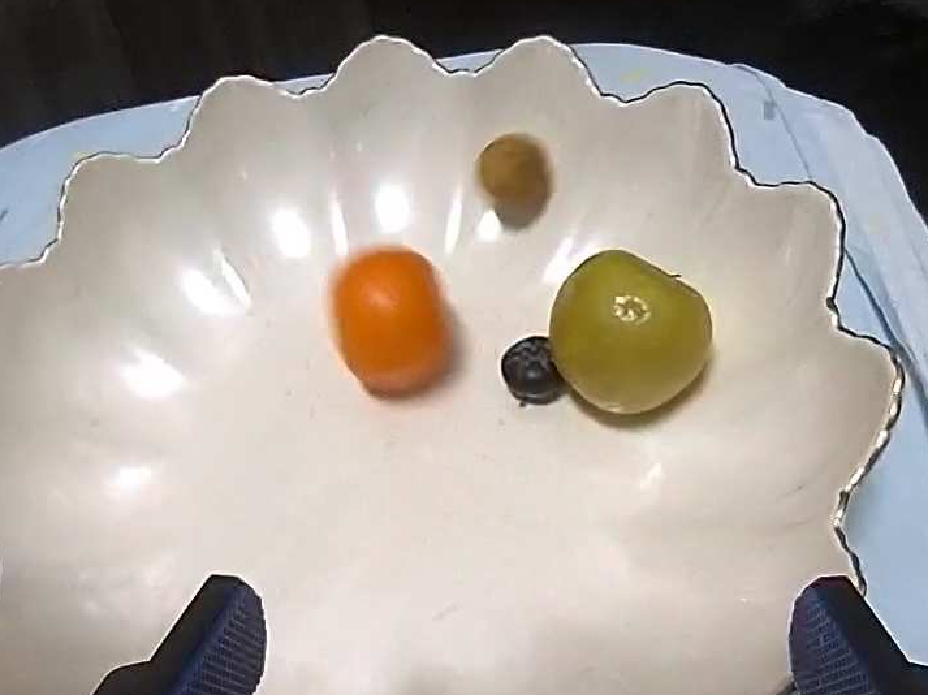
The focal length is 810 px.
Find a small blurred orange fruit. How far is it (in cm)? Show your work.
Location: (388, 318)
Edge pixels: (376, 246), (406, 396)
Size in pixels = √((406 - 376)² + (396 - 246)²) = 153 px
Real size ≈ 4.9 cm
Depth = focal length × real size / size in pixels = 810 × 4.9 / 153 = 25.9 cm
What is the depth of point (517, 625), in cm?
21.4
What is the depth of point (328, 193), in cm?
29.7
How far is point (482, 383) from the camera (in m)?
0.266
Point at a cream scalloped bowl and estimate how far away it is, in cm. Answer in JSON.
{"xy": [384, 530], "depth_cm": 23.7}
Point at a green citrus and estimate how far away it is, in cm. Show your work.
Location: (627, 328)
Edge pixels: (555, 300), (701, 376)
Size in pixels = √((701 - 555)² + (376 - 300)²) = 165 px
Real size ≈ 4.7 cm
Depth = focal length × real size / size in pixels = 810 × 4.7 / 165 = 23.1 cm
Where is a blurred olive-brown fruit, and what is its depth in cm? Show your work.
Location: (512, 173)
Edge pixels: (493, 140), (540, 210)
Size in pixels = √((540 - 493)² + (210 - 140)²) = 84 px
Real size ≈ 3.1 cm
Depth = focal length × real size / size in pixels = 810 × 3.1 / 84 = 29.9 cm
